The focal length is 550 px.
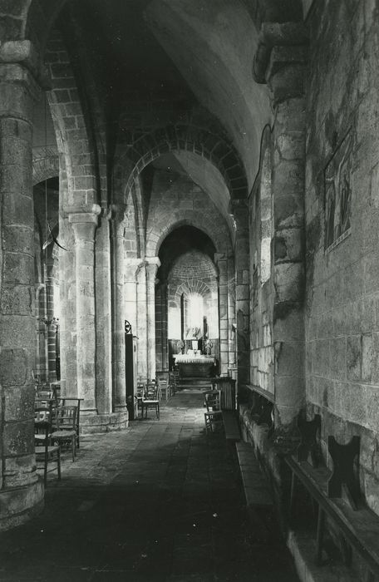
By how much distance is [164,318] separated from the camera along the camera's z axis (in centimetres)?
2381

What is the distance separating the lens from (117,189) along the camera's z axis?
11562 millimetres

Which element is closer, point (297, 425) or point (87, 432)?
point (297, 425)

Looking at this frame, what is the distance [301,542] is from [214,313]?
861 inches

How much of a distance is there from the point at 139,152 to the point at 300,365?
811cm

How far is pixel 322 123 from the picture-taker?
4461 millimetres

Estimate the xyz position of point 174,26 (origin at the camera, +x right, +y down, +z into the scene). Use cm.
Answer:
(-24, -420, 867)

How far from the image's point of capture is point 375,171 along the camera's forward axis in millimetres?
3109

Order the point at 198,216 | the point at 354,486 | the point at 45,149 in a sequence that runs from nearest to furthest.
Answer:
1. the point at 354,486
2. the point at 45,149
3. the point at 198,216

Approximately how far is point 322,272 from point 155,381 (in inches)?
493

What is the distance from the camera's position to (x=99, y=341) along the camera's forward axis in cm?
1101

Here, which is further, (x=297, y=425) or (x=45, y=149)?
(x=45, y=149)

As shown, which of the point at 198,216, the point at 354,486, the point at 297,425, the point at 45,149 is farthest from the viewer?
the point at 198,216

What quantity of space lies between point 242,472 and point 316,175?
319cm

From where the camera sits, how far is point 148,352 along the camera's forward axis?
1792 centimetres

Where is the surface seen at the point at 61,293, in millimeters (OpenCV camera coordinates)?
(-2650, 60, 11289)

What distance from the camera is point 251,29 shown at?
641 cm

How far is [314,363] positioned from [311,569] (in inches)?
69.7

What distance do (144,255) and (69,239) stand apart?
6630 mm

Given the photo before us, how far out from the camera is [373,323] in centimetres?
314

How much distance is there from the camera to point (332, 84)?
164 inches

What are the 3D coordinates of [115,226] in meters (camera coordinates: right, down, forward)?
(-1.56, -1.36, 11.58)

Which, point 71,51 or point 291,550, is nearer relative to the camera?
point 291,550
